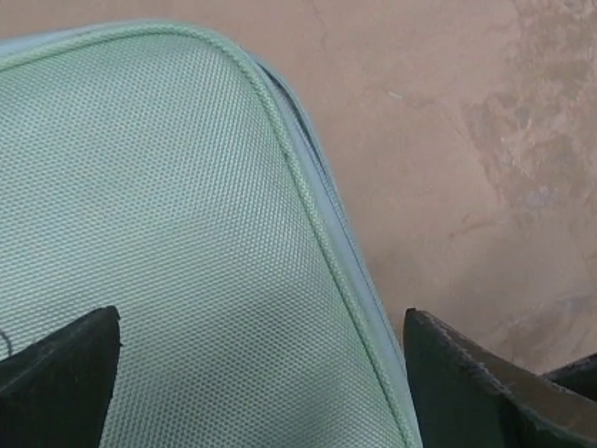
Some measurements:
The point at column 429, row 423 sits 12.3 centimetres from the camera.
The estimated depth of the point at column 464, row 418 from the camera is 9.8 centimetres.
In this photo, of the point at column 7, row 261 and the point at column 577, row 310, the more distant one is the point at column 577, row 310.
